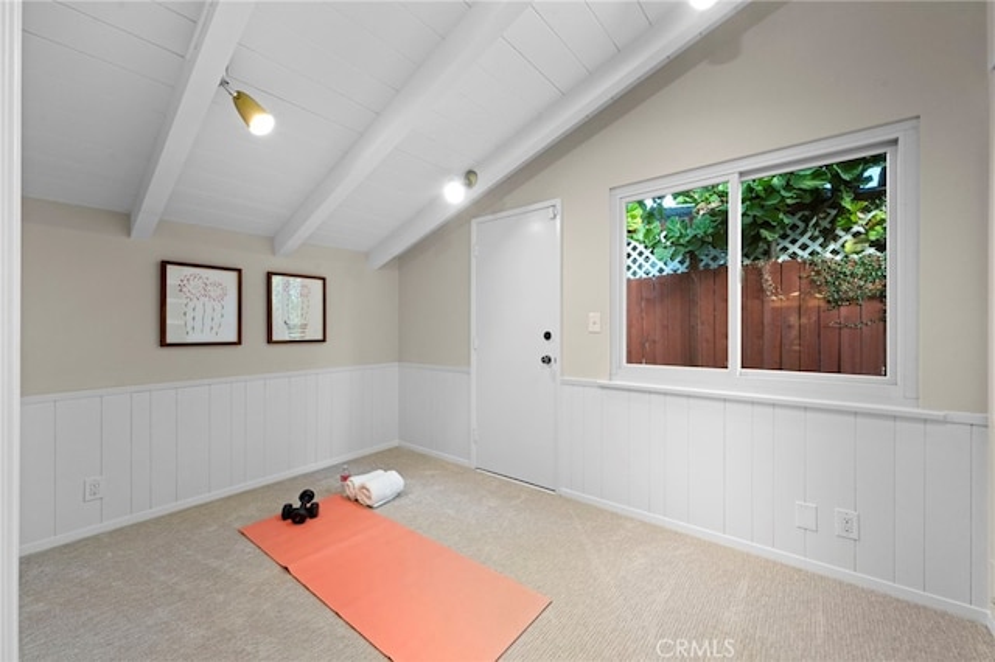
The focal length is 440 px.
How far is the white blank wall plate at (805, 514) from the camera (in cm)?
211.3
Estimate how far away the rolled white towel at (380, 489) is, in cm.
282.0
